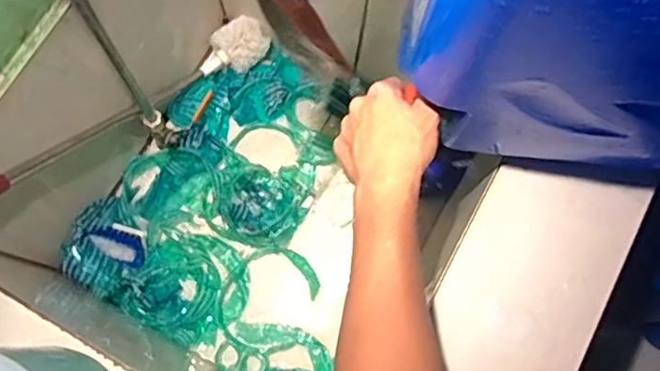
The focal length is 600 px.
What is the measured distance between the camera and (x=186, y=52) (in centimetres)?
100.4

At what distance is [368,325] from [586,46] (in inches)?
8.47

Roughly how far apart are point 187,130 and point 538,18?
2.252ft

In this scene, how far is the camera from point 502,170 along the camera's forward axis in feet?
1.930

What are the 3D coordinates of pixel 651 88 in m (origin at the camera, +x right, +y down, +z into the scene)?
(0.204, -0.061, 0.386)

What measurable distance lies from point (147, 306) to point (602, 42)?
734 millimetres

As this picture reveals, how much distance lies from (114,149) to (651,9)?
813mm

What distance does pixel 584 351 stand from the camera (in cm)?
54.2

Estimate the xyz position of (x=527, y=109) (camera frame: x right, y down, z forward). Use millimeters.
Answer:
(144, -56, 443)

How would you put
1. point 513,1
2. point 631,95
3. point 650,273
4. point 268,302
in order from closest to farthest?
point 513,1 < point 631,95 < point 268,302 < point 650,273

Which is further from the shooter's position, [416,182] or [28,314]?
[28,314]

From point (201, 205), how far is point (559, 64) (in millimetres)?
677

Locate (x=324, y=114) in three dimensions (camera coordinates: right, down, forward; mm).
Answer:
(-10, -118, 999)

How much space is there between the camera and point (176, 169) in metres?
0.946

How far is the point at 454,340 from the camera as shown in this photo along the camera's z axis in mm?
541

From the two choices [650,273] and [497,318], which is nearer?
[497,318]

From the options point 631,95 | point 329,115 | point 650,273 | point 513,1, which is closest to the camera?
point 513,1

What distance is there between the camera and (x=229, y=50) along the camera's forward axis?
966mm

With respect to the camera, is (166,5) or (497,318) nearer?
(497,318)

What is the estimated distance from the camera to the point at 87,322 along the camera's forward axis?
32.88 inches

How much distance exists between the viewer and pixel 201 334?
0.889m

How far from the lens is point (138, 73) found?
0.980m

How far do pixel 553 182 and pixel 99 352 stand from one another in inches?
17.87
